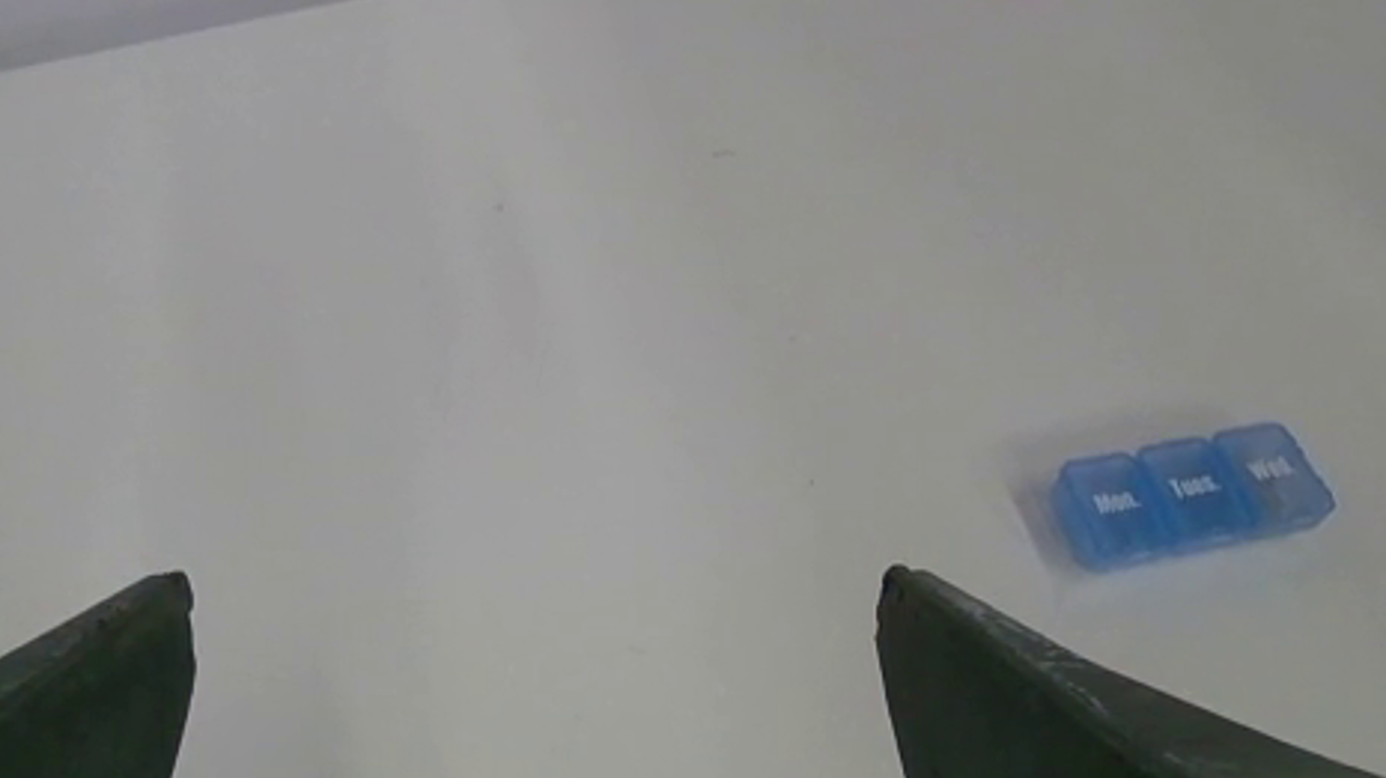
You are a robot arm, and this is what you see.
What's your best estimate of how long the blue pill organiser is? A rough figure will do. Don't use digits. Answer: nine centimetres
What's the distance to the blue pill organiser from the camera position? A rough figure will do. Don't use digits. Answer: forty centimetres
